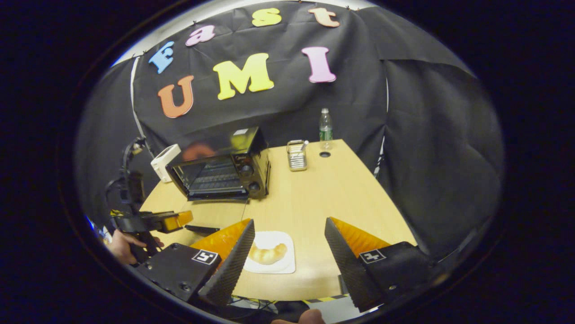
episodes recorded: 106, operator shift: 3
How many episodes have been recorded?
106 episodes have been recorded.

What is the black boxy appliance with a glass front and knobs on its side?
A toaster oven.

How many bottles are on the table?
One bottle.

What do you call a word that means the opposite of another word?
A word with the opposite meaning is called an antonym.

depth of the croissant seen at (x=267, y=254)
Use a full sentence.
Looking through the camera, the croissant seen at (x=267, y=254) is about 27 cm away.

Give the 3D distance separating the surface at (x=246, y=74) and the surface at (x=371, y=211). Use a full sentence.
A straight line from the surface at (x=246, y=74) to the surface at (x=371, y=211) would be 98 cm long.

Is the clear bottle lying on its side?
No, the bottle is standing upright.

